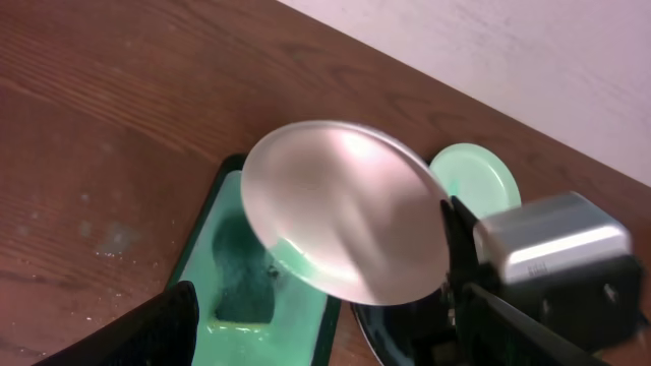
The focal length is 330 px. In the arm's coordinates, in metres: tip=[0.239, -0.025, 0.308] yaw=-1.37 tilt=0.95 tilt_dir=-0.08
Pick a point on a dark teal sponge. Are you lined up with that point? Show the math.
Dark teal sponge: pixel (244, 290)
Spot straight below the gripper: (222, 327)
Error right in the picture ≈ 0.019 m
Error up in the picture ≈ 0.040 m
Picture right, in the arm's axes = (cos(yaw), sin(yaw)) = (cos(-1.37), sin(-1.37)) = (0.199, -0.980)
Picture up, in the arm's axes = (-sin(yaw), cos(yaw)) = (0.980, 0.199)
Move = error right · picture right + error up · picture up = 0.019 · (0.199, -0.980) + 0.040 · (0.980, 0.199) = (0.043, -0.011) m
Target = tip + move = (0.239, -0.025) + (0.043, -0.011) = (0.282, -0.036) m
Distance to move = √(0.043² + (-0.011)²) = 0.044 m
Lined up (within 0.02 m)? 0.044 ≥ 0.02, so no
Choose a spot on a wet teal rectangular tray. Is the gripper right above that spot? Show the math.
Wet teal rectangular tray: pixel (229, 203)
Spot straight below the gripper: (222, 327)
Error right in the picture ≈ -0.011 m (measured in the arm's xy plane; from this camera angle, the point appears right of the landing spot)
Error up in the picture ≈ 0.142 m
Picture right, in the arm's axes = (cos(yaw), sin(yaw)) = (cos(-1.37), sin(-1.37)) = (0.199, -0.980)
Picture up, in the arm's axes = (-sin(yaw), cos(yaw)) = (0.980, 0.199)
Move = error right · picture right + error up · picture up = -0.011 · (0.199, -0.980) + 0.142 · (0.980, 0.199) = (0.137, 0.039) m
Target = tip + move = (0.239, -0.025) + (0.137, 0.039) = (0.376, 0.014) m
Distance to move = √(0.137² + 0.039²) = 0.142 m
Lined up (within 0.02 m)? 0.142 ≥ 0.02, so no
